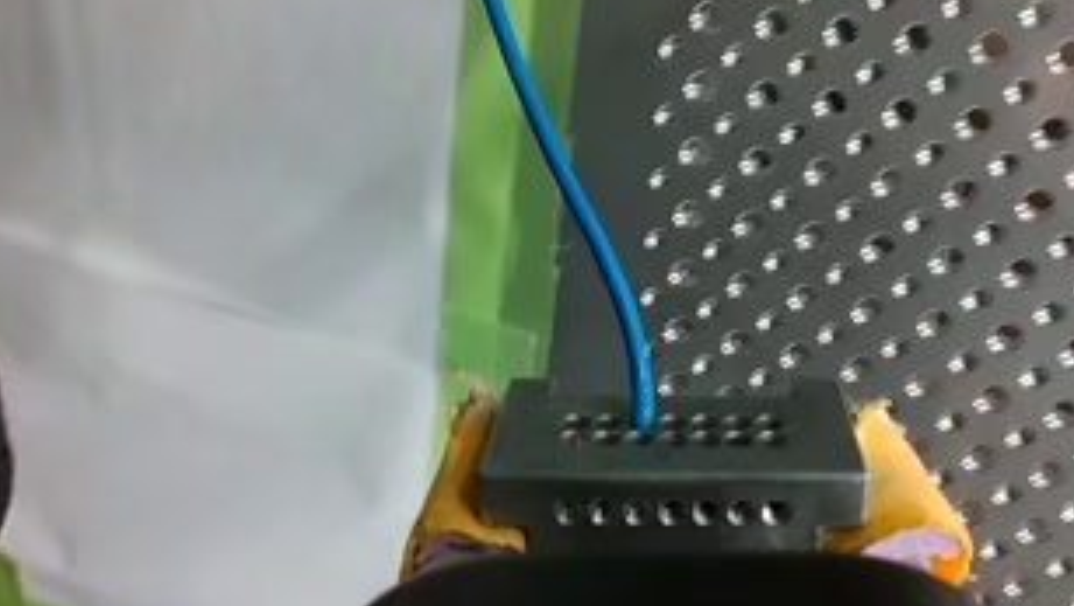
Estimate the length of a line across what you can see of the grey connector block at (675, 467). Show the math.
Physical size ≈ 4.1 cm
Opposite edges: (484, 467), (862, 467)
Size in the image = 862 − 484 = 378 px
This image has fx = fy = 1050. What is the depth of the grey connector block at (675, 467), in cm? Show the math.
Distance from the camera = focal length × physical size / size in the image = 1050 × 4.1 / 378 = 11.4 cm
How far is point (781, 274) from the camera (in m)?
0.327
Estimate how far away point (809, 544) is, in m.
0.115
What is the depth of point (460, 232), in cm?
36.6
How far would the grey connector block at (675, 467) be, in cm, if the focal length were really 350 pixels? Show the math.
Distance from the camera = focal length × physical size / size in the image = 350 × 4.1 / 378 = 3.8 cm
